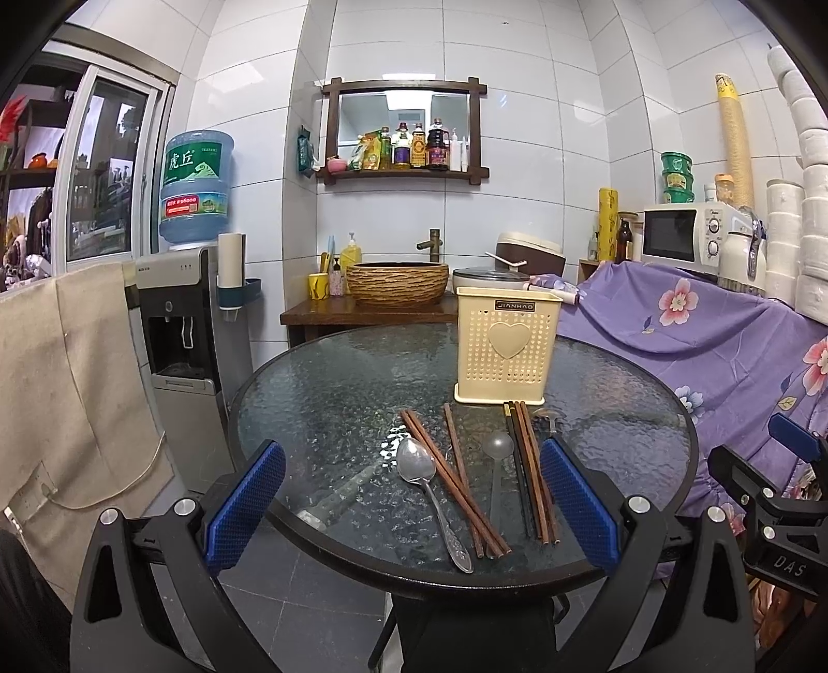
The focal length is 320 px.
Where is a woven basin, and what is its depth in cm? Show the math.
Location: (378, 283)
Endpoints: (348, 284), (446, 284)
Span in pixels = 446 − 348 = 98 px
Actual span ≈ 34.7 cm
Distance = focal length × actual span / span in pixels = 320 × 34.7 / 98 = 113.3 cm
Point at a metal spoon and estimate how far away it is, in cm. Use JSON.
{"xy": [415, 464], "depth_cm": 29.6}
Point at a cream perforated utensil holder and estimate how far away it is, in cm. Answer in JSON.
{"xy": [507, 330], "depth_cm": 40.3}
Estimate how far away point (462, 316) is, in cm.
40.7
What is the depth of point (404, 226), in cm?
137.4
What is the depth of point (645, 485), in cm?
25.1
